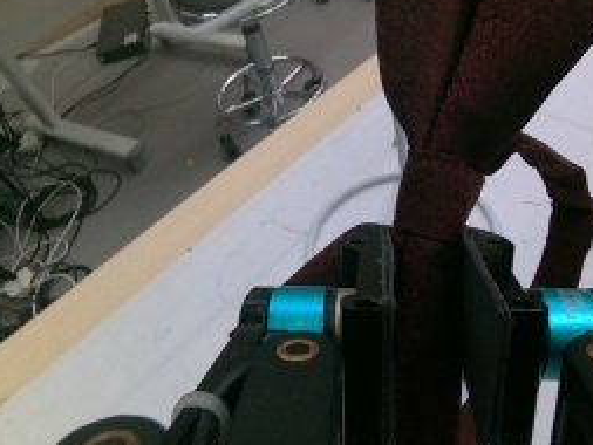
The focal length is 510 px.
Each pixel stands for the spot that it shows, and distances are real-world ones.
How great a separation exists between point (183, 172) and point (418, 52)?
1.552 metres

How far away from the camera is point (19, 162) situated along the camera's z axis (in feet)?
5.940

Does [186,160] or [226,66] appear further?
[226,66]

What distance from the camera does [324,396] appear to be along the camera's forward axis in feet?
0.199

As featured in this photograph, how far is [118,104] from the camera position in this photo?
1963 millimetres

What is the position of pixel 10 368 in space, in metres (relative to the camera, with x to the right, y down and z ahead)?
(-0.207, 0.108, 0.402)

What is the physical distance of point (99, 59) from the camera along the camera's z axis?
7.242ft

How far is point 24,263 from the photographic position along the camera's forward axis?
1.473 m

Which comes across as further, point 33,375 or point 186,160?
point 186,160

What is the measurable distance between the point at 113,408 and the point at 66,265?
3.976 feet

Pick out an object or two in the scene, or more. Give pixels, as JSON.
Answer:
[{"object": "tie", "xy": [486, 71]}]

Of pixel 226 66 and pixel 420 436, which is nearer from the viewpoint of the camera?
pixel 420 436

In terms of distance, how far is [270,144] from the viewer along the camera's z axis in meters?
0.506

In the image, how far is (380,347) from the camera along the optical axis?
0.253 feet

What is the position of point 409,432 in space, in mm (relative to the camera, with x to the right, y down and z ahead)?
(23, 44, 102)

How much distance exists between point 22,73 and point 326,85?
0.930 meters

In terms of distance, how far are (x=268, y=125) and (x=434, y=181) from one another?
155.0 centimetres

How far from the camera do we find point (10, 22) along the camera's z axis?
1639 millimetres
